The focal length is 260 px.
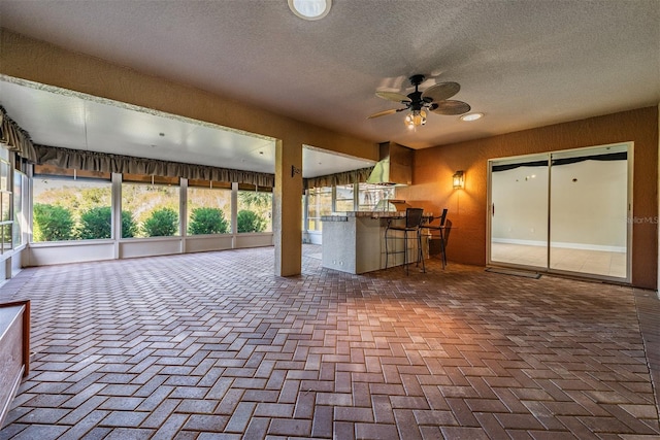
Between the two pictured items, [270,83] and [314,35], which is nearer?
[314,35]

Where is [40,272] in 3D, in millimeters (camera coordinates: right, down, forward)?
(-5101, 928, 4633)

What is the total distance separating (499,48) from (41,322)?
4959 mm

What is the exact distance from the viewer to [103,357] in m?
1.88

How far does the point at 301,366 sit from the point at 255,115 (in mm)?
3359

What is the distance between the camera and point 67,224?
5.63 meters

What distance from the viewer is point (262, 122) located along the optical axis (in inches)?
154

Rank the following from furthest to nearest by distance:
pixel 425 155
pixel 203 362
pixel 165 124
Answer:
pixel 425 155, pixel 165 124, pixel 203 362

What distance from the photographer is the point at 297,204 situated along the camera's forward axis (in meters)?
4.40

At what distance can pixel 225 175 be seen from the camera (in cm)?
764

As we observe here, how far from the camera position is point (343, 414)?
4.42ft

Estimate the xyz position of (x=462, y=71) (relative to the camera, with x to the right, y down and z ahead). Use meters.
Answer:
(1.41, -1.58, 2.80)

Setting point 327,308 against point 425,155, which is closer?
point 327,308

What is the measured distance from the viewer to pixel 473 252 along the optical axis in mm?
5336

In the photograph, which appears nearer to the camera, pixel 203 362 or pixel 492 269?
pixel 203 362

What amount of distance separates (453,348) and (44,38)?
4341mm

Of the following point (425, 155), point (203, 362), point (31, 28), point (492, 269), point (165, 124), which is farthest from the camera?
point (425, 155)

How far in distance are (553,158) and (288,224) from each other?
4.68 m

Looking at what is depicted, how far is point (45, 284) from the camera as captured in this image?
3803 millimetres

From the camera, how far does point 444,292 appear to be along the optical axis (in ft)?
11.4

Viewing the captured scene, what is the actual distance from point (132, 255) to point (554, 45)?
825 centimetres

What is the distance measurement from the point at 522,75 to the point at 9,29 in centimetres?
484

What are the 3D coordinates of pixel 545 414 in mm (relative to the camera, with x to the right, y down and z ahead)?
(1101, 998, 1345)
